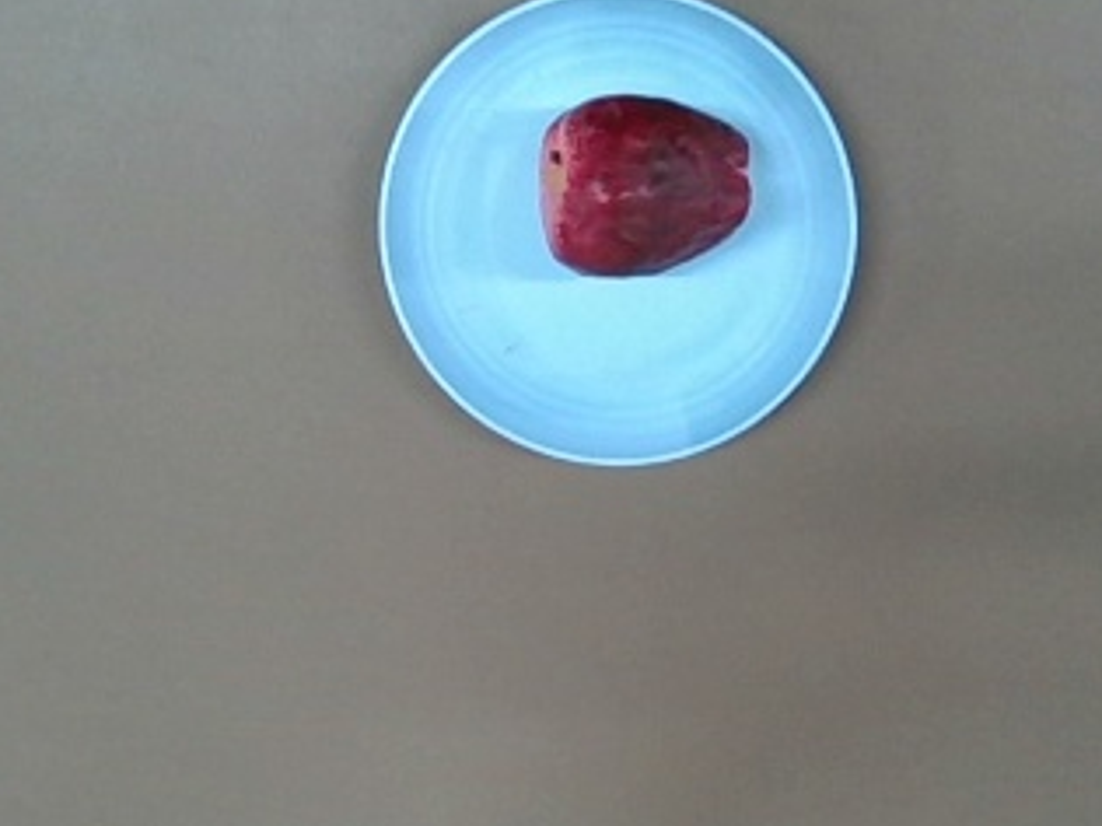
Operator: The left gripper takes the blue plate near column 498, row 334 and the right gripper takes the apple, both held across their width. Which gripper is closed further, left arm or right arm?
Robot: right arm
Operator: Suppose the blue plate near column 498, row 334 exactly fills one box and the apple exactly fills another. Which box holds the apple, the bigger box or the smaller box?
Robot: the smaller box
